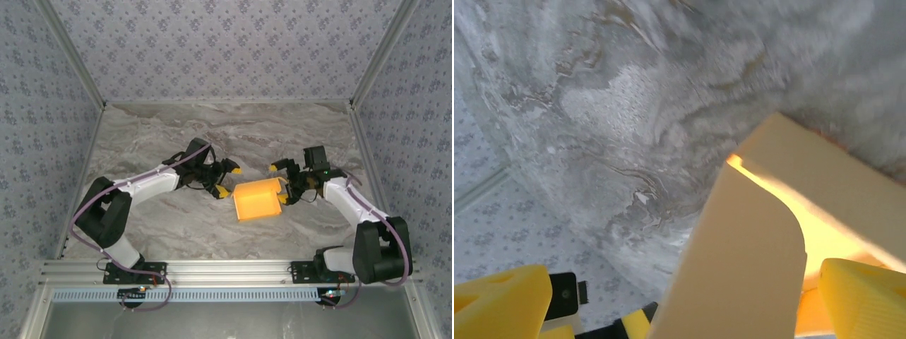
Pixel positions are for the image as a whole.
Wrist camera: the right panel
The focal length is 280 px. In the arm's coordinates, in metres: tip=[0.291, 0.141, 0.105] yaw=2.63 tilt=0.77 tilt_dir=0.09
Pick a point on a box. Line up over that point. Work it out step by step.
Box: pixel (750, 255)
Going straight down, the gripper lands at: (683, 274)
Error right in the image ≈ 0.015 m
Error up in the image ≈ 0.005 m
Image right, in the arm's axes = (cos(yaw), sin(yaw)) = (cos(2.63), sin(2.63)) = (-0.872, 0.490)
Image up, in the arm's axes = (-sin(yaw), cos(yaw)) = (-0.490, -0.872)
Move = error right × image right + error up × image up = 0.015 × (-0.872, 0.490) + 0.005 × (-0.490, -0.872) = (-0.016, 0.003) m
Target = tip + move = (0.291, 0.141) + (-0.016, 0.003) = (0.275, 0.144) m
Length of the move = √((-0.016)² + 0.003²) = 0.016 m
Lined up before the move (within 0.02 m)? 0.016 < 0.02, so yes
